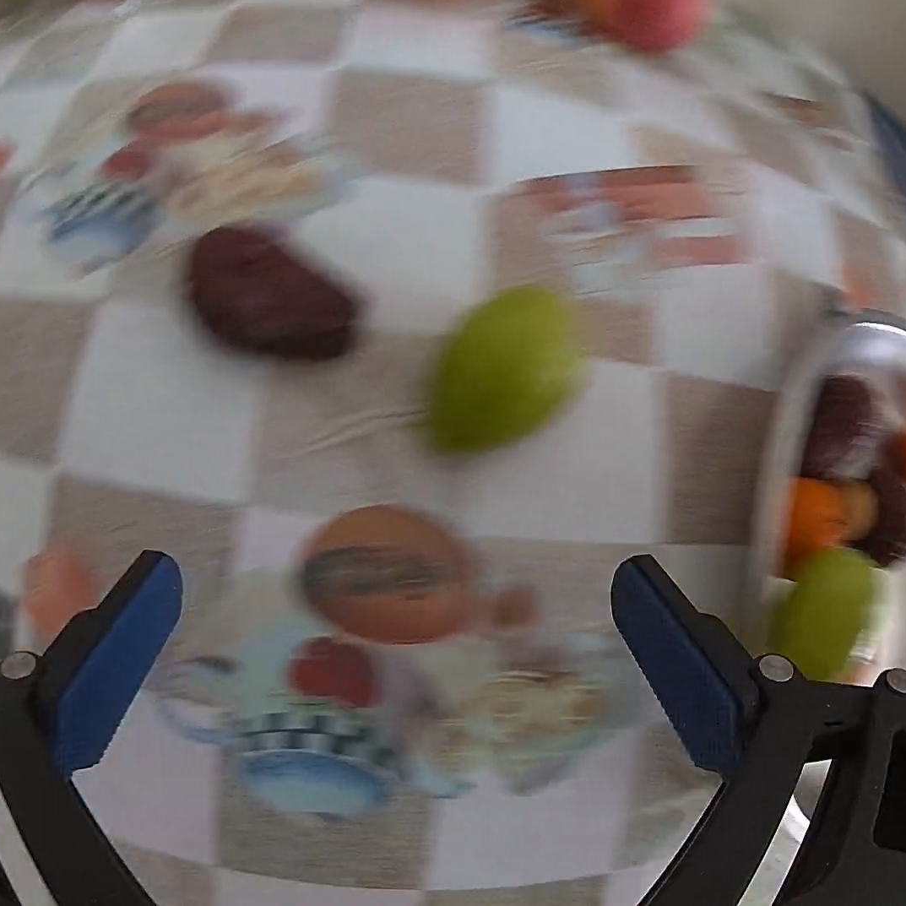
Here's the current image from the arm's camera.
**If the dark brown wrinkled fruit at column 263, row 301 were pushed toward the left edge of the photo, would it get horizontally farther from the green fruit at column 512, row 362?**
yes

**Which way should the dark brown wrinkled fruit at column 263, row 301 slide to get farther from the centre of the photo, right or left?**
left

